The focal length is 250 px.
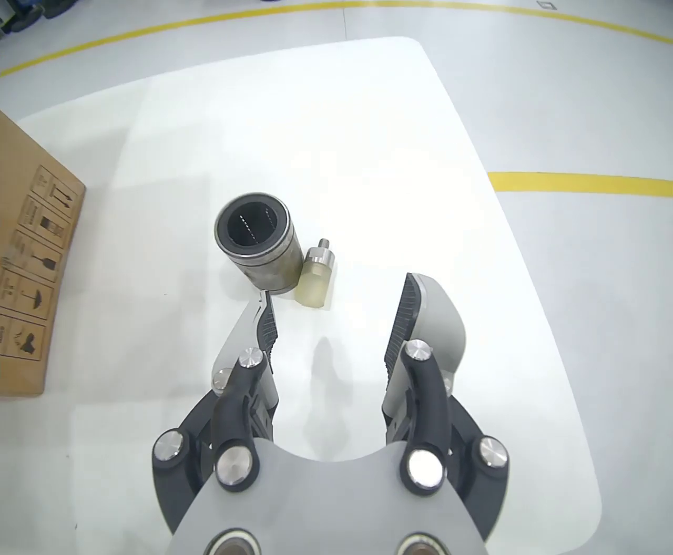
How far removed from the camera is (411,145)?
27.9cm

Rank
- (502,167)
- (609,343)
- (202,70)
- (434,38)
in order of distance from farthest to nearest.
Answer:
(434,38)
(502,167)
(609,343)
(202,70)

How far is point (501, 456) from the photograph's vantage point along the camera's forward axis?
63 millimetres

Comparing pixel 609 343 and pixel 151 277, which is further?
pixel 609 343

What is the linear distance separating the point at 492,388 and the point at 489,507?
0.518 feet

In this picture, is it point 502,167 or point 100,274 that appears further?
point 502,167

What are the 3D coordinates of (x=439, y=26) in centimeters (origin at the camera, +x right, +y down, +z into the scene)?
(67.5, -163.1, 148.7)

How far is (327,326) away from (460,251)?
13.9 centimetres

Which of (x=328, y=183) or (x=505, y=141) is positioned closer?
(x=328, y=183)

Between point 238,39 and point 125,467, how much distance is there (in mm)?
2106

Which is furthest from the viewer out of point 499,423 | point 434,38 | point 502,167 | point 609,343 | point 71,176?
point 434,38

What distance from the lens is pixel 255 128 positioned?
29.6 centimetres

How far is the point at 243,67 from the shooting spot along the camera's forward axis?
0.338 meters

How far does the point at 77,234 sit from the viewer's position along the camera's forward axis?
256mm

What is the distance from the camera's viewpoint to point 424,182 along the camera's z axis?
0.858ft

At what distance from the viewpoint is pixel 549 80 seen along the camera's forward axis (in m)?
1.262

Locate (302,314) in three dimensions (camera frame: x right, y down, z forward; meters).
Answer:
(-0.027, 0.030, 0.218)

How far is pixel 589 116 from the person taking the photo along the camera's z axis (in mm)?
1151

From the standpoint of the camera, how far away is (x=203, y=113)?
0.310 meters

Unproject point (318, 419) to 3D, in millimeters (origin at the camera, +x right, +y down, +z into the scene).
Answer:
(-12, 103, 189)

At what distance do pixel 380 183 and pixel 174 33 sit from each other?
7.457 feet

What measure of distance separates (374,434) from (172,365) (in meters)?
0.169

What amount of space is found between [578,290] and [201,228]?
1.106 m
